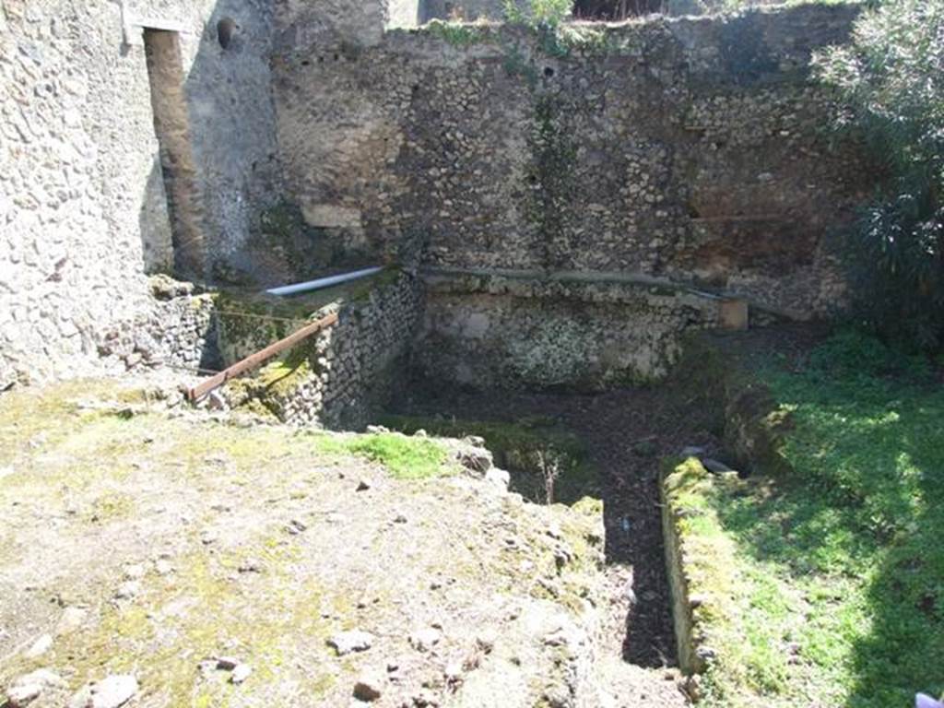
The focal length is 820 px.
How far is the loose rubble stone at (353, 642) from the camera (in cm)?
374.4
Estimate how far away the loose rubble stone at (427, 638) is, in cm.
380.5
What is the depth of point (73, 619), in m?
3.830
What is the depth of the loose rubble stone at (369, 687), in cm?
343.9
